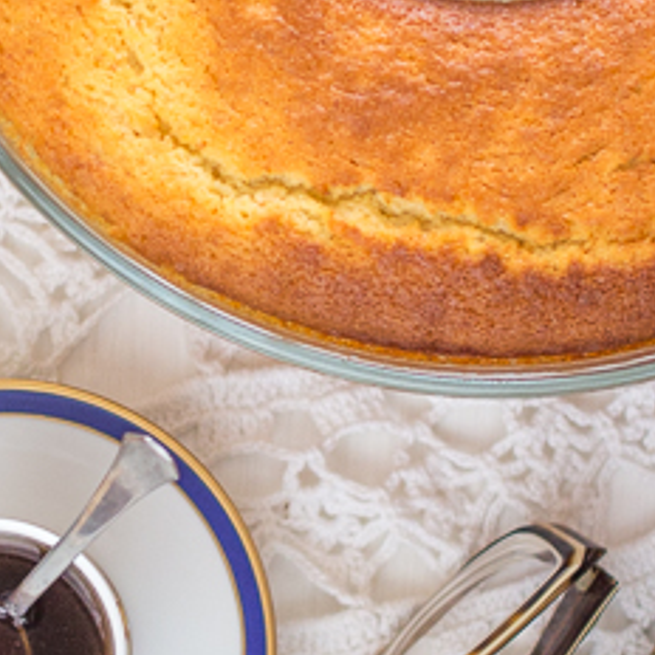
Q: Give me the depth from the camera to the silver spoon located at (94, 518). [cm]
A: 51 cm
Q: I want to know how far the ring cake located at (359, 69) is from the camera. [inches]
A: 17 in
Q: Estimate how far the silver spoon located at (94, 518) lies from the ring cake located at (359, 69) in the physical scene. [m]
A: 0.14 m
